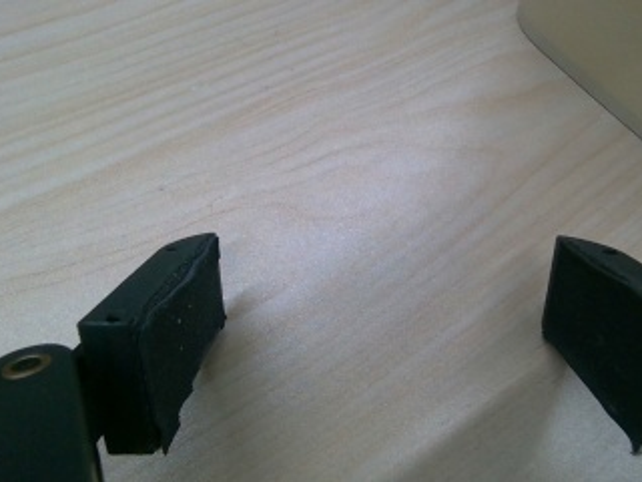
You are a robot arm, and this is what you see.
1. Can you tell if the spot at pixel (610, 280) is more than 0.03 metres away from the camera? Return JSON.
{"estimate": true}
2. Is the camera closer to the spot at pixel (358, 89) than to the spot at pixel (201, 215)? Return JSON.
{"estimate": false}
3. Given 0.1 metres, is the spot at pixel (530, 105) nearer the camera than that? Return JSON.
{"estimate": false}
